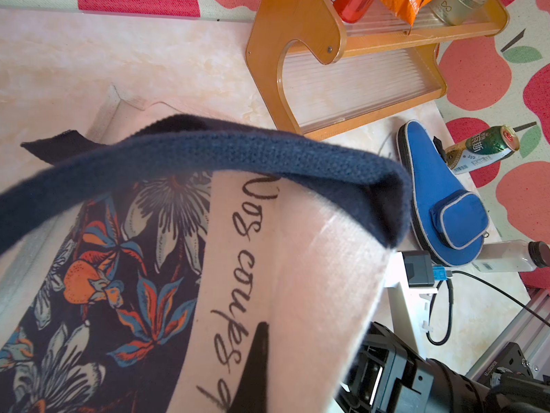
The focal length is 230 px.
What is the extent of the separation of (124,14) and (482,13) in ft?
2.147

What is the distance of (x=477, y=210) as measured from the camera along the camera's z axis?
1.547ft

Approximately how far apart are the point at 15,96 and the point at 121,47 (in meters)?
0.143

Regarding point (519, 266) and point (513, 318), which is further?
point (513, 318)

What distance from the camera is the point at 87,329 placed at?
21.4 centimetres

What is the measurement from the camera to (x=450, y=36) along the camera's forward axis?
38.3 cm

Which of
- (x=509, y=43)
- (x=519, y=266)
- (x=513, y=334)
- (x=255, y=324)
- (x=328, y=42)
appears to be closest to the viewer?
(x=255, y=324)

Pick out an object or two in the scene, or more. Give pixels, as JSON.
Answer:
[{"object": "navy handle", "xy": [191, 153]}, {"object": "clear bottle", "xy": [505, 256]}]

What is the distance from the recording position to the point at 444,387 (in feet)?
0.676

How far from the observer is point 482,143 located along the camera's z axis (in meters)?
0.479

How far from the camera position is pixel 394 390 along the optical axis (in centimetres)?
19.1

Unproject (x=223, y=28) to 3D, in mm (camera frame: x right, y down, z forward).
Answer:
(-94, -301, 409)

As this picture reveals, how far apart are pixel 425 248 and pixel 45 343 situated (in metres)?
0.546

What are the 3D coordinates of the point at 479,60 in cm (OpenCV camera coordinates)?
(50.5, -33.9, 58.2)

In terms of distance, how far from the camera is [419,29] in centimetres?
34.6

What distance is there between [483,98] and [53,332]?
0.907 metres

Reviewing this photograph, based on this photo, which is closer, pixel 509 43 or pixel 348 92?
pixel 348 92

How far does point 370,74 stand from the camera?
52.6 centimetres
